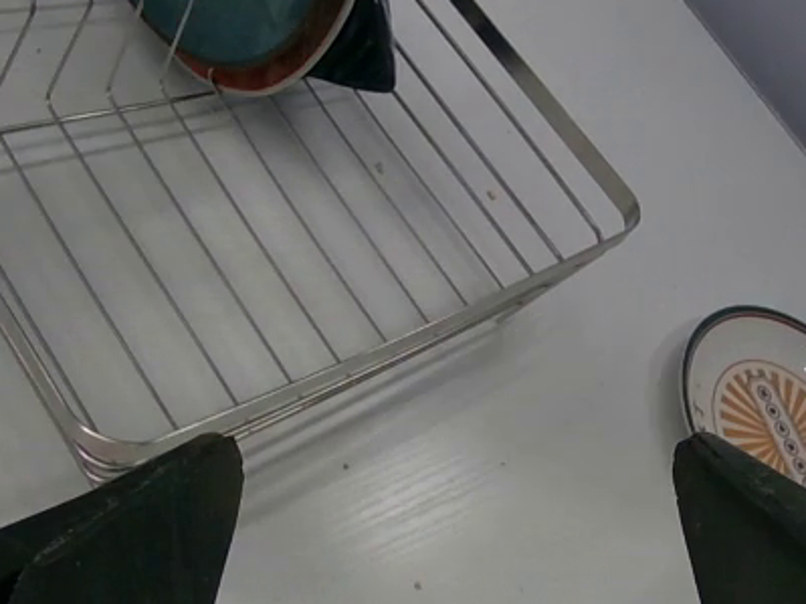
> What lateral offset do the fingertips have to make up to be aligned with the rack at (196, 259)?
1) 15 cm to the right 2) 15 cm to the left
2
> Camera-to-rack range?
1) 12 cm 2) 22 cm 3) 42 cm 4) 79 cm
3
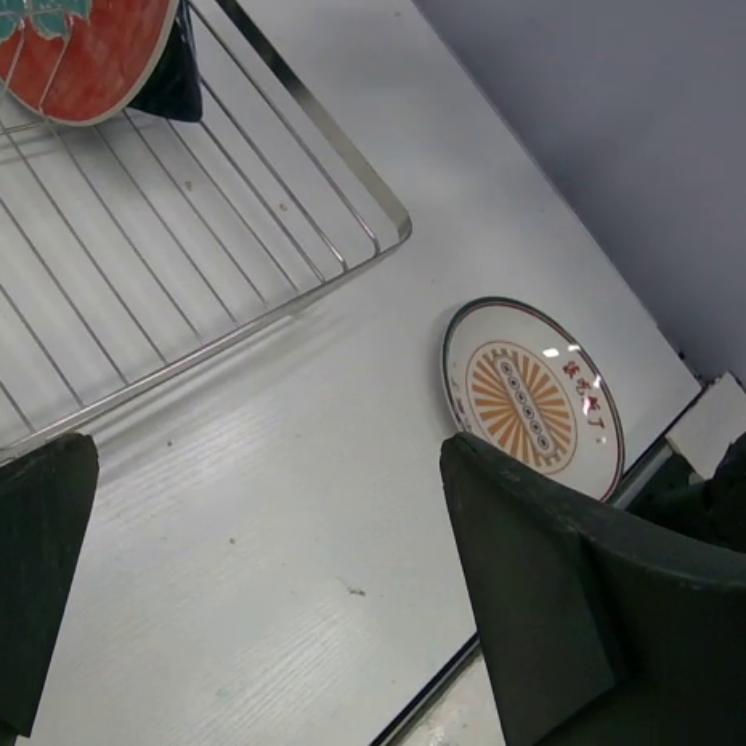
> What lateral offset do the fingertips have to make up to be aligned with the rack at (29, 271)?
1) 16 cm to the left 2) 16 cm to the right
1
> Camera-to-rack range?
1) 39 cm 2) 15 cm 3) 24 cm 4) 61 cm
1
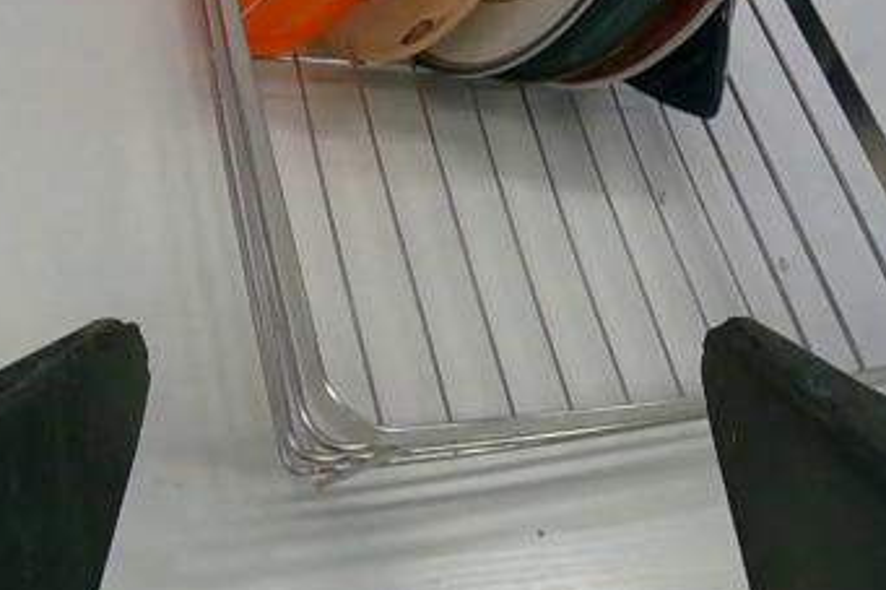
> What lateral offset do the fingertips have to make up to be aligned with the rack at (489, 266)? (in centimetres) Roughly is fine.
2 cm to the right
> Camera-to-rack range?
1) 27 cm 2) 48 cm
2
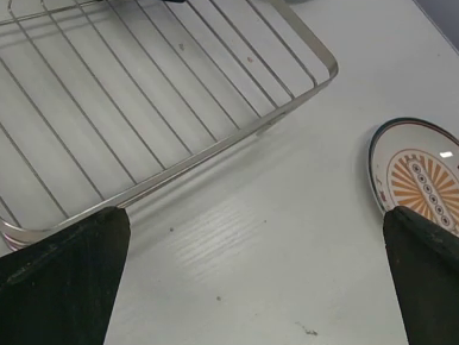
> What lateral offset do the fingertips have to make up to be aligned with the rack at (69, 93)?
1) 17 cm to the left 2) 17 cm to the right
1
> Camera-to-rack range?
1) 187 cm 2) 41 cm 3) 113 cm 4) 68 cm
2
